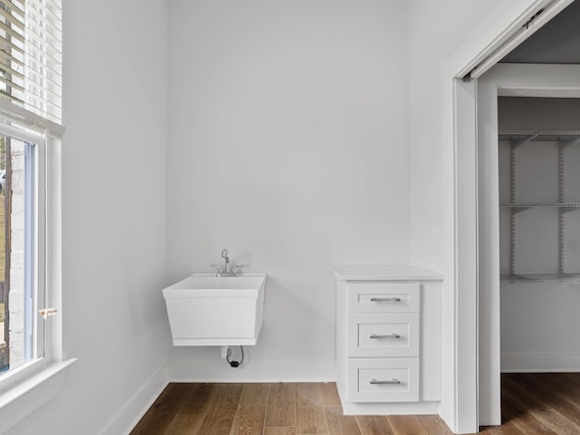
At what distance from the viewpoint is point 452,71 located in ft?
7.24

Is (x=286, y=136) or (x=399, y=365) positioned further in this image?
(x=286, y=136)

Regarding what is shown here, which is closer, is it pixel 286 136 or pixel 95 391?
pixel 95 391

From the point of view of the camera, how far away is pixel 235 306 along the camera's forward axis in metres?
2.41

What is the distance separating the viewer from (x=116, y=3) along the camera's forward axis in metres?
2.18

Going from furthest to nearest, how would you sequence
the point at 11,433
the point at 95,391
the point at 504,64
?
the point at 504,64, the point at 95,391, the point at 11,433

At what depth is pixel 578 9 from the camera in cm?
254

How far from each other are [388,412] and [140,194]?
2.00 metres

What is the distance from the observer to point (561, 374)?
303 centimetres

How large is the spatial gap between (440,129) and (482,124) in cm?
24

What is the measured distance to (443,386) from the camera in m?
2.34

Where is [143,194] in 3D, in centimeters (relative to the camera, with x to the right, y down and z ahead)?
(-91, -15, 255)

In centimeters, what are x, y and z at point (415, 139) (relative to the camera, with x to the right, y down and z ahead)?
(91, -57, 290)

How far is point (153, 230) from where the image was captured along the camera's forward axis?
2.75m

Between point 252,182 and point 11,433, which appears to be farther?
point 252,182

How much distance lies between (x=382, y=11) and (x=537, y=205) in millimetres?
1838

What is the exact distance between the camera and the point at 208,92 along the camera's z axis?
3.05 m

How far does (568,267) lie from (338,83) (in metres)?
2.30

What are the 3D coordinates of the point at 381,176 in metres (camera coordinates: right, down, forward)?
(0.69, -0.31, 3.03)

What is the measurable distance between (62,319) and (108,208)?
0.62 meters

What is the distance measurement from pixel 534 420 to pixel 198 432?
1914mm

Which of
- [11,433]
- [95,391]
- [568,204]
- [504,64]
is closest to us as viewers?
[11,433]

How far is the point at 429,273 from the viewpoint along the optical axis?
2466mm
